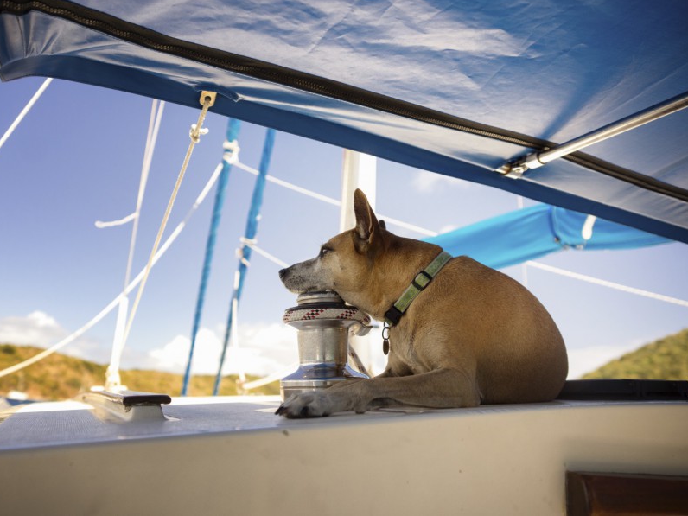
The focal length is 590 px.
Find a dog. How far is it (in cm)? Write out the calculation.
Position in the image: (436, 328)
Edge pixels: (282, 271), (565, 375)
Size in pixels = √((565 − 282)² + (375 − 271)²) = 302 px
True size ≈ 52.3 cm
Distance = focal length × true size ÷ size in pixels = 590 × 52.3 ÷ 302 = 102.2 cm
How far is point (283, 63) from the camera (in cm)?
107.4
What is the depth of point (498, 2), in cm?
92.3
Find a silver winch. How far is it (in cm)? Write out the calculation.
Position in the image: (321, 341)
Edge pixels: (312, 390), (331, 291)
Size in pixels = √((331 − 312)² + (390 − 291)²) = 101 px
True size ≈ 15.1 cm
Distance = focal length × true size ÷ size in pixels = 590 × 15.1 ÷ 101 = 88.2 cm
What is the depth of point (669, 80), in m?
1.070
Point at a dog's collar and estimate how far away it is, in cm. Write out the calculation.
Position in the image: (415, 289)
Edge pixels: (385, 323), (447, 252)
Size in pixels = √((447 − 385)² + (323 − 252)²) = 94 px
True size ≈ 17.4 cm
Distance = focal length × true size ÷ size in pixels = 590 × 17.4 ÷ 94 = 109.2 cm
